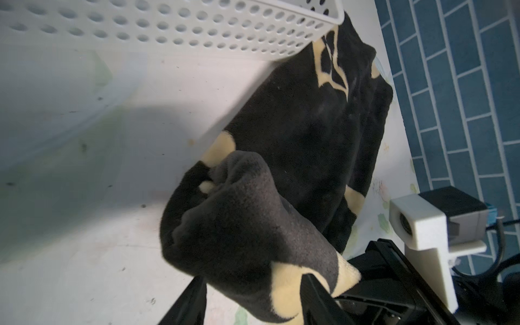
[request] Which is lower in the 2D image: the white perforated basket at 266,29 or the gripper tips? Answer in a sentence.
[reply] The gripper tips are lower in the 2D image.
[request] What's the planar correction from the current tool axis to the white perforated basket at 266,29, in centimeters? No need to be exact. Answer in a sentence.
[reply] The in-plane displacement from the gripper axis to the white perforated basket at 266,29 amounts to 1 centimeter right and 12 centimeters up.
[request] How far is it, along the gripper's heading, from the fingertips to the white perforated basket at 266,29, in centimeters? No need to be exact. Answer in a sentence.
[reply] The fingertips would draw even with the white perforated basket at 266,29 after a forward move of 15 centimeters.
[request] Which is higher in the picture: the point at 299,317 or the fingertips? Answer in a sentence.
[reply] The fingertips are higher in the picture.
